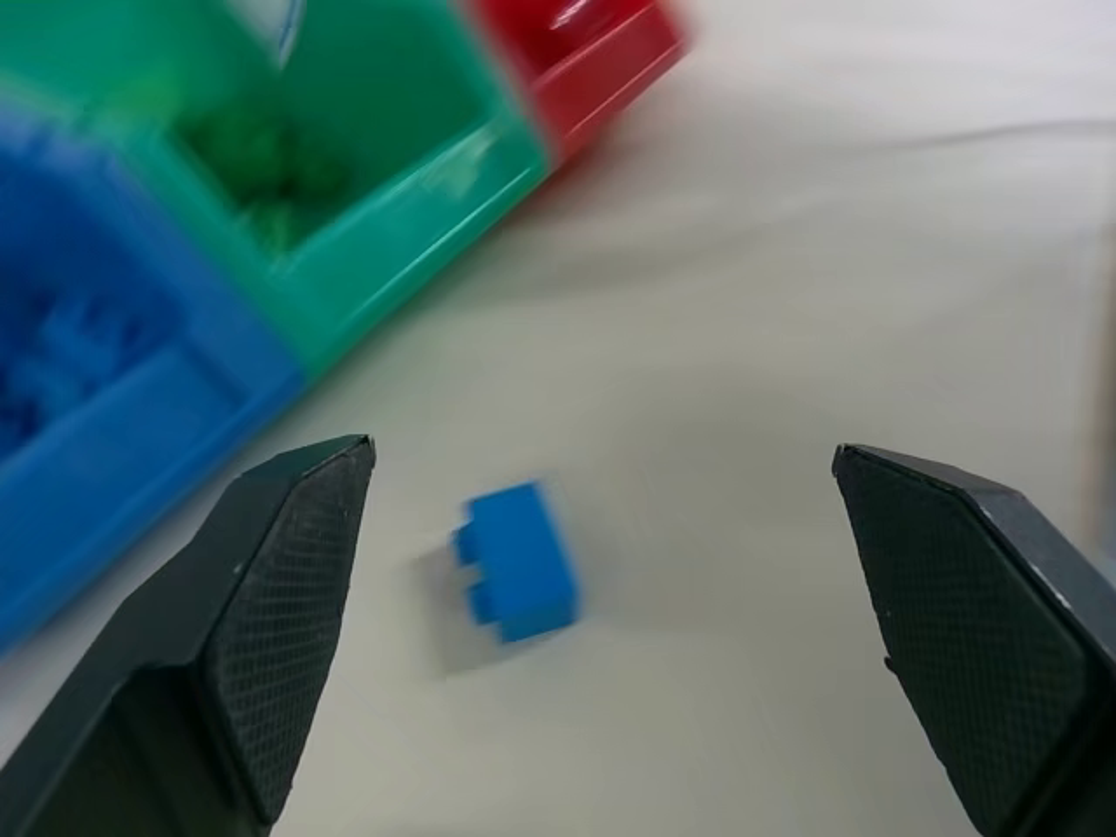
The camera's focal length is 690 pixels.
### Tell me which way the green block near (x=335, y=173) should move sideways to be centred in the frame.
right

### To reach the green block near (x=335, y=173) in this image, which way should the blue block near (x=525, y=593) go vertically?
up

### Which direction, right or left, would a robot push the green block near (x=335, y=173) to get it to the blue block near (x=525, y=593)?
right

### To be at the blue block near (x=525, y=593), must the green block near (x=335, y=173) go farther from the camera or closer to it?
closer

